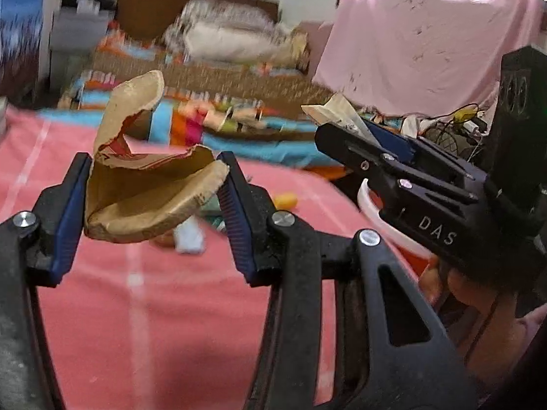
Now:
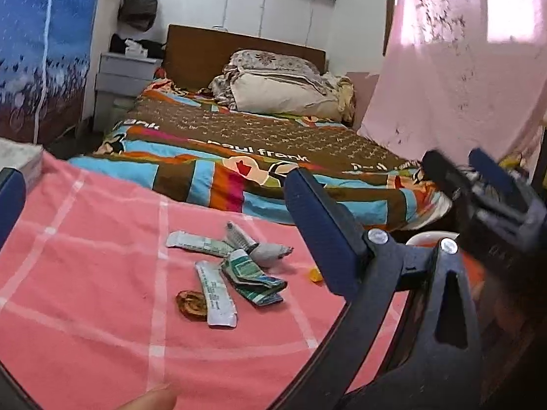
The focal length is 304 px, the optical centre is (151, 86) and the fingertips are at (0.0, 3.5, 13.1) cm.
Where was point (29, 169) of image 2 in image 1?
out of view
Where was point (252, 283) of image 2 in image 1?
[215, 214]
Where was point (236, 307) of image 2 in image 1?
[202, 235]
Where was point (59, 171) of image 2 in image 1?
[24, 124]
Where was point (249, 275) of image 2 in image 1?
[211, 207]
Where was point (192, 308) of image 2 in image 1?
[162, 238]
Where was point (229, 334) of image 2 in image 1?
[199, 259]
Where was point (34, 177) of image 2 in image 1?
[0, 132]
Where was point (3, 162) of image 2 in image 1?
out of view
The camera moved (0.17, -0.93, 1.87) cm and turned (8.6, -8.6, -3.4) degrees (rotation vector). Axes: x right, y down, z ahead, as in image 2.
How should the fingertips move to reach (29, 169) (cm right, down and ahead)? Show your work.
In image 1: out of view, so can't triangulate
Estimated depth ≈ 32.0 cm
Right of the camera ≈ -14.0 cm
Down from the camera ≈ 9.5 cm
From the fingertips = (right, down, depth) − fingertips = (-14.0, 9.5, 32.0) − (0.0, 3.5, 13.1) = (-14.0, 6.0, 18.9) cm
Between the fingers? no
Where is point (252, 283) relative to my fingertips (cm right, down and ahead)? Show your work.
In image 1: (215, 214)
Lens distortion: too large to triangulate
Estimated depth ≈ 19.0 cm
Right of the camera ≈ 7.9 cm
Down from the camera ≈ 15.4 cm
From the fingertips = (right, down, depth) − fingertips = (7.9, 15.4, 19.0) − (0.0, 3.5, 13.1) = (7.9, 11.9, 5.9) cm
Between the fingers? no
